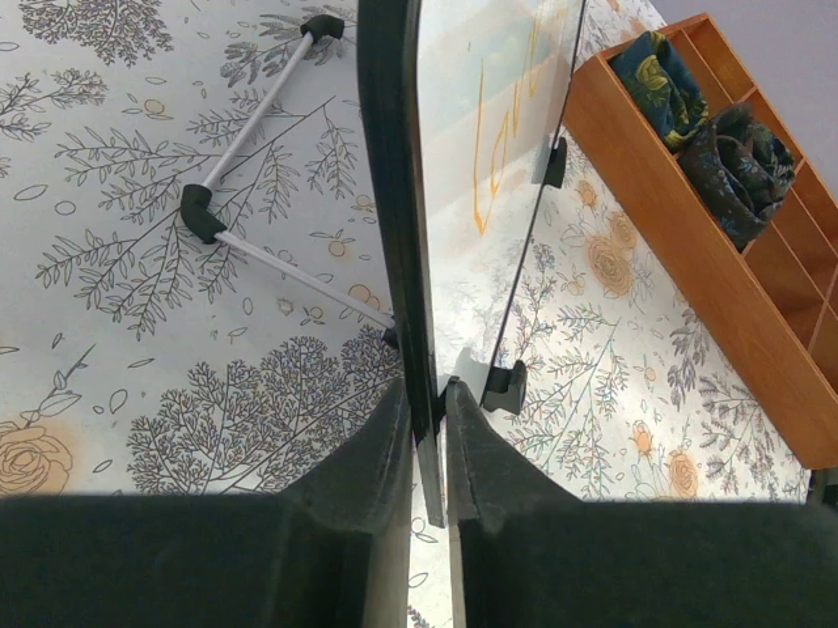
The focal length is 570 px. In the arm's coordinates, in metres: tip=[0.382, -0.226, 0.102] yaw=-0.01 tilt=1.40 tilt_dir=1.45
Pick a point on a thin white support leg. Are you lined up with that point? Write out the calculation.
Thin white support leg: at (308, 280)
Spot straight below the gripper: (305, 464)
Offset right in the image: about -0.011 m
Offset up in the image: about 0.078 m
Image right, in the arm's axes = (cos(yaw), sin(yaw)) = (cos(-0.01), sin(-0.01)) = (1.000, -0.010)
Image up, in the arm's axes = (-sin(yaw), cos(yaw)) = (0.010, 1.000)
Move = offset right * image right + offset up * image up = -0.011 * (1.000, -0.010) + 0.078 * (0.010, 1.000) = (-0.010, 0.078) m
New position = tip + move = (0.382, -0.226) + (-0.010, 0.078) = (0.372, -0.148) m
Length of the move = sqrt((-0.010)^2 + 0.078^2) = 0.079 m
Lined up (within 0.02 m)? 0.079 >= 0.02, so no
